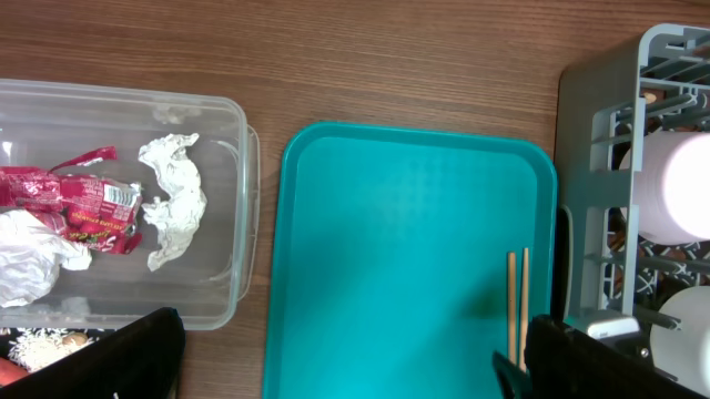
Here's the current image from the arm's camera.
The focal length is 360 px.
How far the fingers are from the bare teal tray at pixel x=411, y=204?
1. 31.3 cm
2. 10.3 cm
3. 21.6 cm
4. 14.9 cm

1

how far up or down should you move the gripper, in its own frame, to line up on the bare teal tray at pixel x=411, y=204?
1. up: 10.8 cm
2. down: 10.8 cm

2

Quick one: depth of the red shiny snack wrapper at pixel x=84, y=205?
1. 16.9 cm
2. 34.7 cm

2

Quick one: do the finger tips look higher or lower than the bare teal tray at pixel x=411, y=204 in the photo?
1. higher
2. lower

2

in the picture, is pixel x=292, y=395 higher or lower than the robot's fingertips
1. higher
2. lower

2

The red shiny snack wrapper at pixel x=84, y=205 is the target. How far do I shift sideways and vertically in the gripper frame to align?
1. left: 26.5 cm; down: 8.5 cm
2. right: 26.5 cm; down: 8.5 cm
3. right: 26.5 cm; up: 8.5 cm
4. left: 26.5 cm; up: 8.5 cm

1

